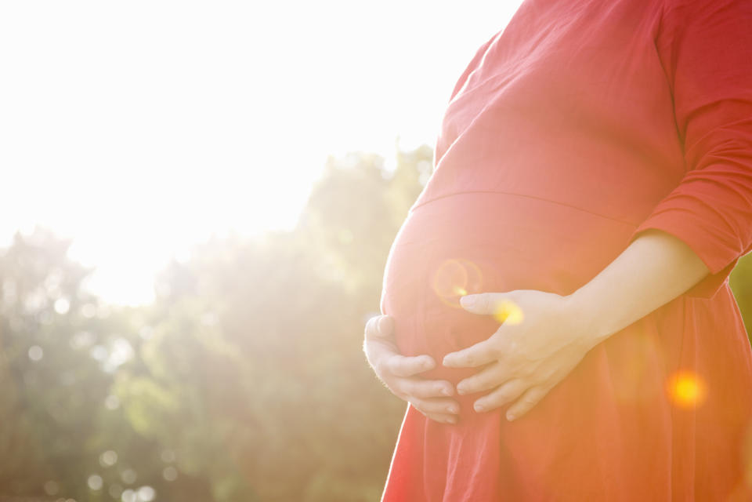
Operator: Say the depth of the red sleeve cuff. In mm, please. Tell me briefly.
Robot: Roughly 922 mm.
Operator: Do you know how wide the red sleeve cuff is in mm? Tell me briefly.
Robot: Close to 110 mm.
